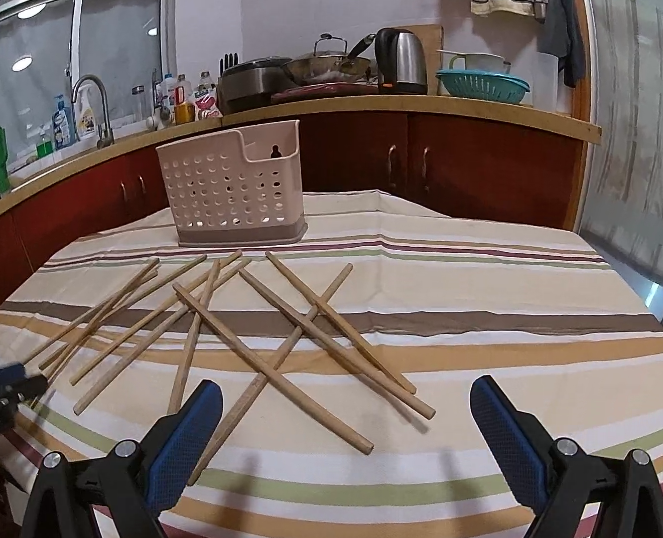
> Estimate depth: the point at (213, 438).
15.0 cm
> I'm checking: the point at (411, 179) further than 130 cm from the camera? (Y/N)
N
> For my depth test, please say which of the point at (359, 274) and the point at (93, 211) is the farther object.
the point at (93, 211)
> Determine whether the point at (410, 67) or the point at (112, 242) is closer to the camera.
the point at (112, 242)
